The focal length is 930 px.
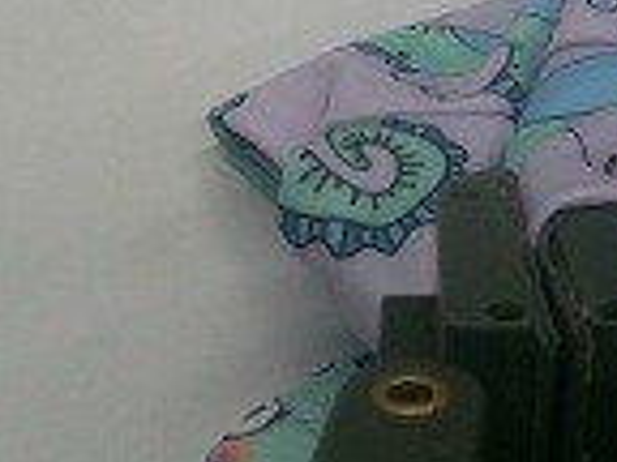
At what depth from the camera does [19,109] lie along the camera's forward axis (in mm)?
190

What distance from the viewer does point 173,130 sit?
18.8cm

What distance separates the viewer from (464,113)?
16.0 cm

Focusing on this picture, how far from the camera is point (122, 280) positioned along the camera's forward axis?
0.539 feet

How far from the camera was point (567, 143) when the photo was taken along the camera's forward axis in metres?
0.136

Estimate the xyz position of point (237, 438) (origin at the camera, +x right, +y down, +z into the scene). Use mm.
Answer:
(-10, 31, 142)

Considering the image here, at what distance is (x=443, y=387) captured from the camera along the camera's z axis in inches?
2.90

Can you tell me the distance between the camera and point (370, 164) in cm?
14.9

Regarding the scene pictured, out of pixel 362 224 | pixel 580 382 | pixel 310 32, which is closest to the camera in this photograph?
pixel 580 382

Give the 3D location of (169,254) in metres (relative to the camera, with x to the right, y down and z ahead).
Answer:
(-0.024, 0.004, 0.168)

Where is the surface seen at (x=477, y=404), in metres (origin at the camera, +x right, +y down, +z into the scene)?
(0.013, 0.013, 0.071)

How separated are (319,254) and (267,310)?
2.4 cm

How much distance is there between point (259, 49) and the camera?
0.205 meters

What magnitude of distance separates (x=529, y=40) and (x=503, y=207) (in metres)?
0.079

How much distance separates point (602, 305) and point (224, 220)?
4.02 inches

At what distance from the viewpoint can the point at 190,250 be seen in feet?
0.554

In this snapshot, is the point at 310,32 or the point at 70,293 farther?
the point at 310,32

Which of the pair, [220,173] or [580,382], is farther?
[220,173]

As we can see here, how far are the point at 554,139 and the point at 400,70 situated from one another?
0.045 meters

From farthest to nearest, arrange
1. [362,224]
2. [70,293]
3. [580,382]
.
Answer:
[70,293], [362,224], [580,382]

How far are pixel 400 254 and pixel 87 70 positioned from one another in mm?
92

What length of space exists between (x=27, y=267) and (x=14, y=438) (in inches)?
1.27
